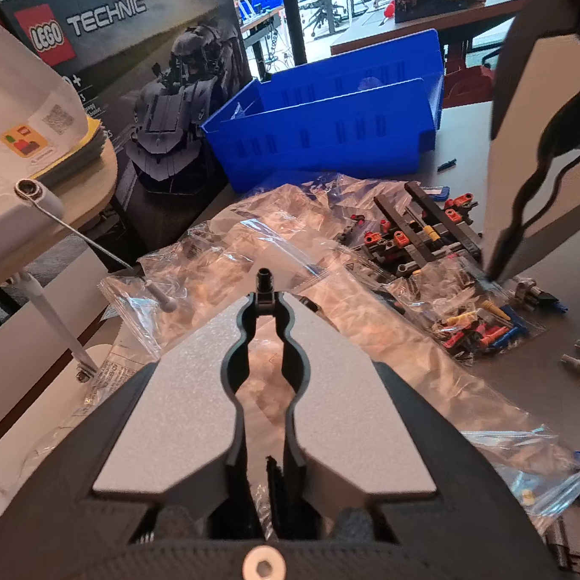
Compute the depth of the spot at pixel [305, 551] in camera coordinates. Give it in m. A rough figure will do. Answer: Roughly 0.05 meters
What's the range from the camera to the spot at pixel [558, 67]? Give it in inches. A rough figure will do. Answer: Roughly 7 inches
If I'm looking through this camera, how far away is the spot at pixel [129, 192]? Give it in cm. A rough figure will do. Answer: Roughly 42 centimeters
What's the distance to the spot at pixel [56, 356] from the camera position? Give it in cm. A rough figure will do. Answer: Roughly 35 centimeters
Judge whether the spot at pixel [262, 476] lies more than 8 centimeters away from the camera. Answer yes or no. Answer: Yes
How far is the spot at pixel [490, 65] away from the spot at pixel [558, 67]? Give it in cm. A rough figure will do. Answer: Roughly 320 centimeters
